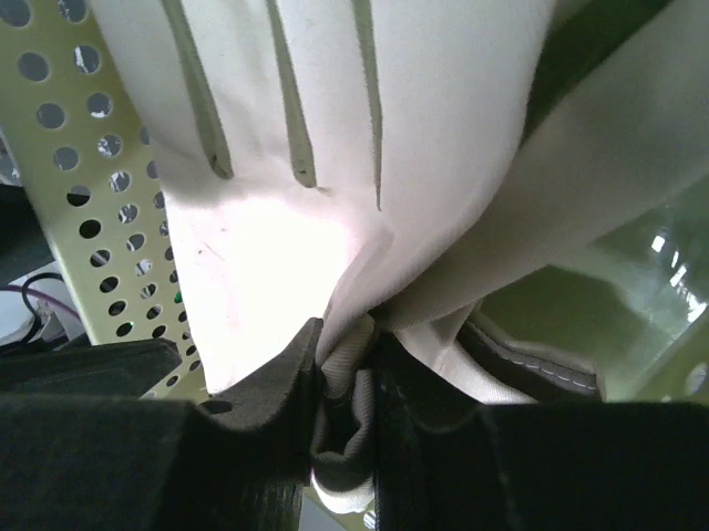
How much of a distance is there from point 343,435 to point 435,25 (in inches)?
3.66

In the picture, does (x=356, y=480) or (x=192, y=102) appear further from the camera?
(x=192, y=102)

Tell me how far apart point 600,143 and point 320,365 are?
8.2 centimetres

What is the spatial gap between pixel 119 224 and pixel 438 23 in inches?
5.76

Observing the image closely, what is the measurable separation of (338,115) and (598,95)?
0.062 m

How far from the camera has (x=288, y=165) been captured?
0.141m

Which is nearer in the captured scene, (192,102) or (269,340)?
(192,102)

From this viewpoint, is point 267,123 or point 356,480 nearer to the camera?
point 356,480

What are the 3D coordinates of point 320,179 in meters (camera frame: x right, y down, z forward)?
(-0.011, -0.028, 0.137)

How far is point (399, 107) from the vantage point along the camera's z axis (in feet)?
0.338

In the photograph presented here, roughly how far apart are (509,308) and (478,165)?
0.067 meters

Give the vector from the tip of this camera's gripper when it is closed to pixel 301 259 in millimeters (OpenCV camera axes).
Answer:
(-18, -24, 19)

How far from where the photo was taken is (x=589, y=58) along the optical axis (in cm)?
9.6

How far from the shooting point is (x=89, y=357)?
0.377ft

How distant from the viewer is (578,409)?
0.033 metres

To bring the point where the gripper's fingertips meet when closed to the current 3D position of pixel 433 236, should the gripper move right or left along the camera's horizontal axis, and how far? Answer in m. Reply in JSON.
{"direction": "right", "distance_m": 0.022}

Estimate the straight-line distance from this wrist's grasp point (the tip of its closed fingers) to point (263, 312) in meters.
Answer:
0.064

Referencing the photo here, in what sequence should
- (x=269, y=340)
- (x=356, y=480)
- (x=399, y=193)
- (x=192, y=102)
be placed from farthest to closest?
(x=269, y=340)
(x=192, y=102)
(x=399, y=193)
(x=356, y=480)

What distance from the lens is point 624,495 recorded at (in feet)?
0.095

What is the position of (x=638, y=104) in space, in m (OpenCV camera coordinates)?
(0.060, -0.035, 0.091)

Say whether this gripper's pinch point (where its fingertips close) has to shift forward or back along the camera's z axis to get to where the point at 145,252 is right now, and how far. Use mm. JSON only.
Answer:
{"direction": "forward", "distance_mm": 43}

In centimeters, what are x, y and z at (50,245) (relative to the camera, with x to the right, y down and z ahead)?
(-11.4, -0.9, 16.1)

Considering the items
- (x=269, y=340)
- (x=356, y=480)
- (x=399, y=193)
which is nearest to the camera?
(x=356, y=480)

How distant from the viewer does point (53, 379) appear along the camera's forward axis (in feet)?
0.350

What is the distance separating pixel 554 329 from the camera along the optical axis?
14.3 cm

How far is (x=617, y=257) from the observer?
5.01 inches

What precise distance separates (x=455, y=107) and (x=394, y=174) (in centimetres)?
2.7
